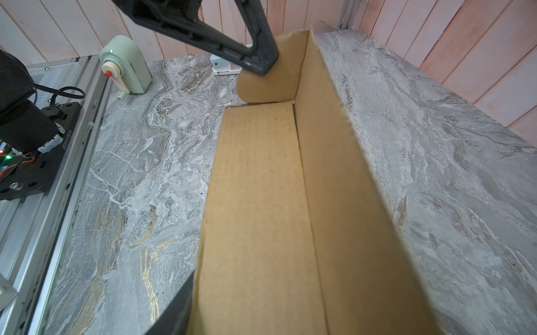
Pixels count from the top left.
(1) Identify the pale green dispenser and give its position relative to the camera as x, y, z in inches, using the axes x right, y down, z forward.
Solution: [-10.2, -7.0, 14.3]
